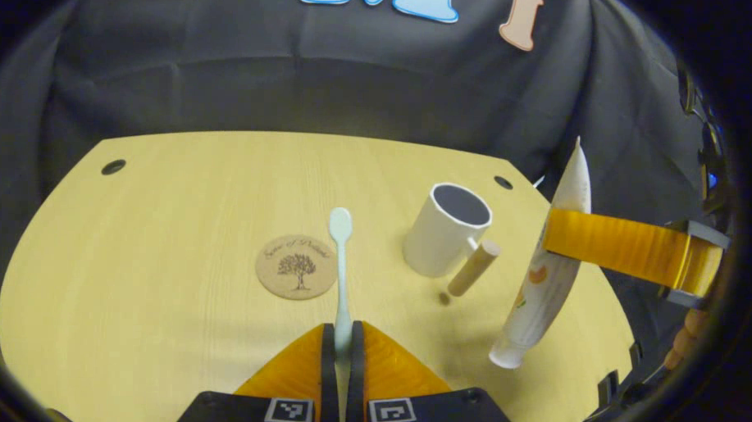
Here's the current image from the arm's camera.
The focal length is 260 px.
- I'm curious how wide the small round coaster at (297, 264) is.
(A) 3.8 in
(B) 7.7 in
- (A) 3.8 in
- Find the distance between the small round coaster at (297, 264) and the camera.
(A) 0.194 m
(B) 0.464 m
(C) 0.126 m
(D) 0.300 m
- (D) 0.300 m
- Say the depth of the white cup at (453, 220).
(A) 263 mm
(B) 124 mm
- (A) 263 mm
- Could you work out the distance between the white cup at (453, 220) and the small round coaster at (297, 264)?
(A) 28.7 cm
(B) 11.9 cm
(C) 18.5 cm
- (C) 18.5 cm
